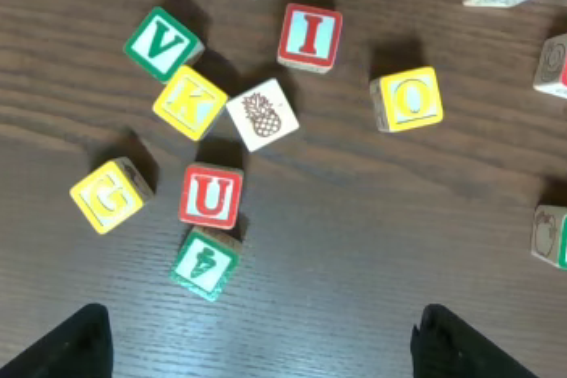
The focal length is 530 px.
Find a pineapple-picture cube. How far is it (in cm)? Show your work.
Position in the image: (260, 110)
Endpoints: (250, 91), (276, 140)
Size in pixels = sqrt((276 - 250)^2 + (140 - 91)^2) = 55 px
Actual size ≈ 2.9 cm
Depth = focal length * actual size / size in pixels = 530 * 2.9 / 55 = 27.9 cm
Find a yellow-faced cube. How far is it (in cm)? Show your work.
Position in the image: (404, 92)
Endpoints: (375, 107), (440, 93)
Size in pixels = sqrt((440 - 375)^2 + (107 - 93)^2) = 66 px
Actual size ≈ 3.4 cm
Depth = focal length * actual size / size in pixels = 530 * 3.4 / 66 = 27.3 cm
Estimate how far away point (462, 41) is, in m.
0.305
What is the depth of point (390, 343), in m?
0.315
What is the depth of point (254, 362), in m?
0.316
